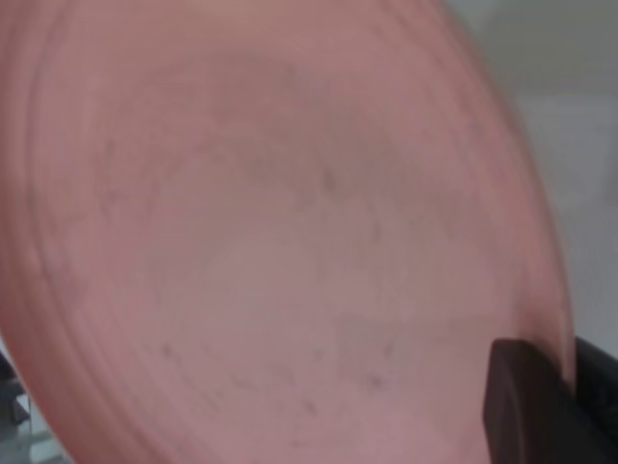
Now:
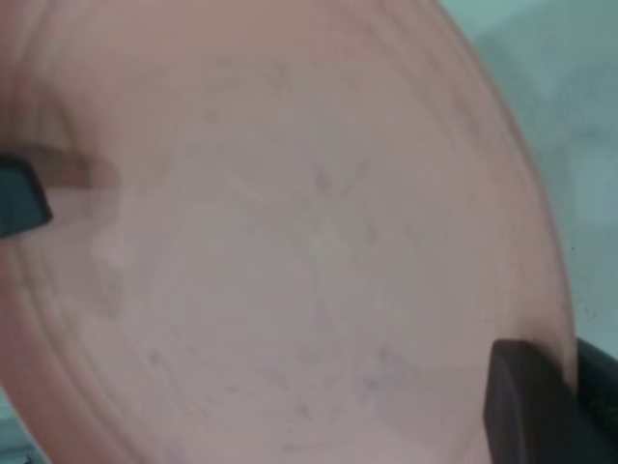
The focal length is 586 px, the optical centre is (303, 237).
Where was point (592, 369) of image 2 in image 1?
on the gripper
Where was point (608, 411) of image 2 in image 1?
on the gripper
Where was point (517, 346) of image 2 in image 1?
on the gripper
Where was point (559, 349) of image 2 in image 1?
on the gripper
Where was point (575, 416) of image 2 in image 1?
on the gripper
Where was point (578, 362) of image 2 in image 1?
on the gripper
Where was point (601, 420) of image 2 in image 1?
on the gripper
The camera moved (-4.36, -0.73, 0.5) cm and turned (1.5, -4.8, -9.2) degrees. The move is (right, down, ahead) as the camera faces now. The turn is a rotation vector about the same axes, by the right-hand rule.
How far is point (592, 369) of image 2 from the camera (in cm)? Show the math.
Same point in image 1: it moves with the camera, so can't triangulate
Estimated depth ~ 11.1 cm
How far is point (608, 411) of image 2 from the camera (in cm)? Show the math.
Same point in image 1: it moves with the camera, so can't triangulate
Estimated depth ~ 10.6 cm
